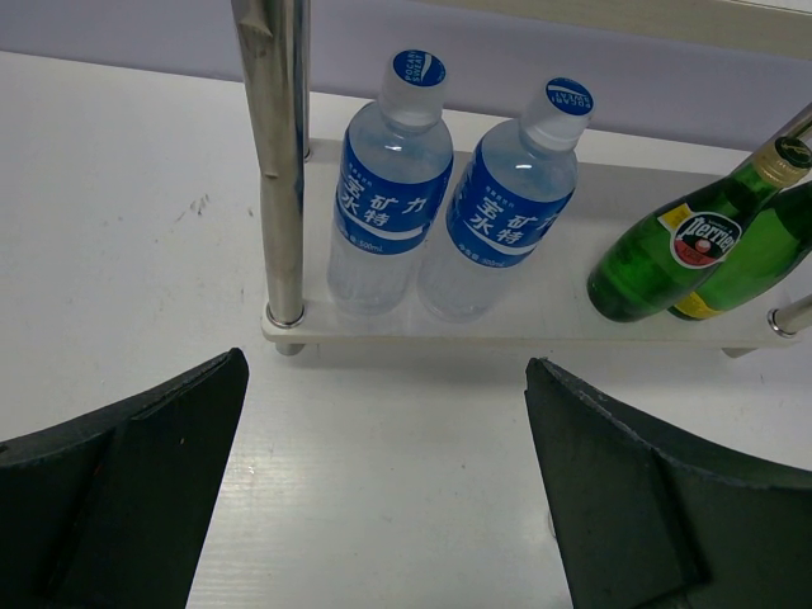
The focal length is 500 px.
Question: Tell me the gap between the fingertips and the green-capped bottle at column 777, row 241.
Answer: 34.7 centimeters

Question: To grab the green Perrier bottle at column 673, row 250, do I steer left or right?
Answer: Right

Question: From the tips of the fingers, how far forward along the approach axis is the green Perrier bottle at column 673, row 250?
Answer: 17.4 centimeters

